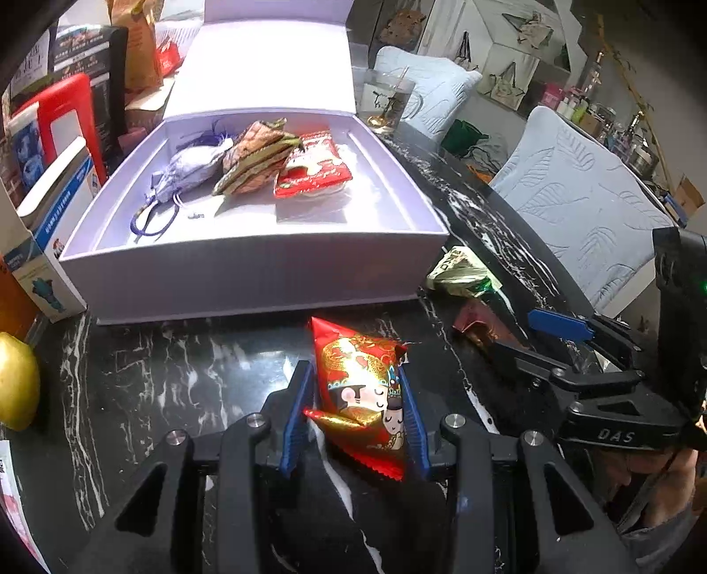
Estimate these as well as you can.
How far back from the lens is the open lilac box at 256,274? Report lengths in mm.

Around 128 mm.

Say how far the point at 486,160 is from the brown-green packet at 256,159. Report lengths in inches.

Around 79 in.

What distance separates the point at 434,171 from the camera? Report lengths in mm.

Around 341 mm.

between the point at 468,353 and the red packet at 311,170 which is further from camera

The red packet at 311,170.

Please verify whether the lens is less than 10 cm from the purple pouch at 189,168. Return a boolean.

False

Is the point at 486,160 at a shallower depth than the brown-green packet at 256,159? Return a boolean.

False

